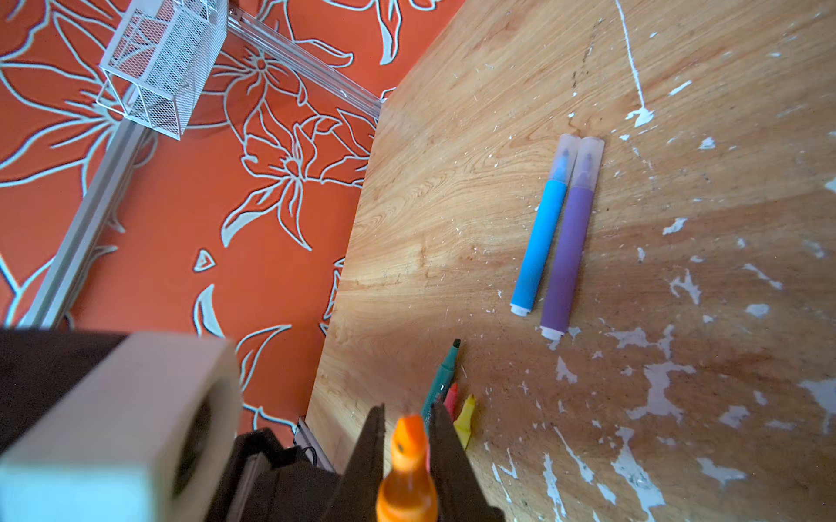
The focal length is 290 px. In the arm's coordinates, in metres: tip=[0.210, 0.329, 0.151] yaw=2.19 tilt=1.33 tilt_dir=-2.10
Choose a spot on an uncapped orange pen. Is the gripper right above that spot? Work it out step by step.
Uncapped orange pen: pixel (407, 470)
Spot straight below the gripper: (626, 438)
Gap right in the image: about 0.008 m, ignoring height (the point only appears left of the landing spot because of the viewpoint)
Gap up in the image: about -0.013 m
Image right, in the arm's axes = (cos(yaw), sin(yaw)) = (cos(2.19), sin(2.19)) = (-0.580, 0.814)
Image up, in the arm's axes = (-sin(yaw), cos(yaw)) = (-0.814, -0.580)
Move = gap right * image right + gap up * image up = 0.008 * (-0.580, 0.814) + (-0.013) * (-0.814, -0.580) = (0.006, 0.014) m
Target = tip + move = (0.210, 0.329) + (0.006, 0.014) = (0.216, 0.343) m
Distance to move = sqrt(0.006^2 + 0.014^2) = 0.015 m
Lined up (within 0.02 m)? 0.015 < 0.02, so yes
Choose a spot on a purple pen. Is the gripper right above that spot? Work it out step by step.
Purple pen: pixel (569, 258)
Spot straight below the gripper: (626, 438)
Gap right in the image: about 0.010 m, ignoring height (the point only appears left of the landing spot because of the viewpoint)
Gap up in the image: about 0.096 m
Image right, in the arm's axes = (cos(yaw), sin(yaw)) = (cos(2.19), sin(2.19)) = (-0.580, 0.814)
Image up, in the arm's axes = (-sin(yaw), cos(yaw)) = (-0.814, -0.580)
Move = gap right * image right + gap up * image up = 0.010 * (-0.580, 0.814) + 0.096 * (-0.814, -0.580) = (-0.084, -0.048) m
Target = tip + move = (0.210, 0.329) + (-0.084, -0.048) = (0.126, 0.281) m
Distance to move = sqrt((-0.084)^2 + (-0.048)^2) = 0.097 m
Lined up (within 0.02 m)? 0.097 >= 0.02, so no
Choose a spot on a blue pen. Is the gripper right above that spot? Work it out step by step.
Blue pen: pixel (540, 244)
Spot straight below the gripper: (626, 438)
Gap right in the image: about -0.006 m
Gap up in the image: about 0.117 m
Image right, in the arm's axes = (cos(yaw), sin(yaw)) = (cos(2.19), sin(2.19)) = (-0.580, 0.814)
Image up, in the arm's axes = (-sin(yaw), cos(yaw)) = (-0.814, -0.580)
Move = gap right * image right + gap up * image up = -0.006 * (-0.580, 0.814) + 0.117 * (-0.814, -0.580) = (-0.092, -0.073) m
Target = tip + move = (0.210, 0.329) + (-0.092, -0.073) = (0.118, 0.256) m
Distance to move = sqrt((-0.092)^2 + (-0.073)^2) = 0.117 m
Lined up (within 0.02 m)? 0.117 >= 0.02, so no
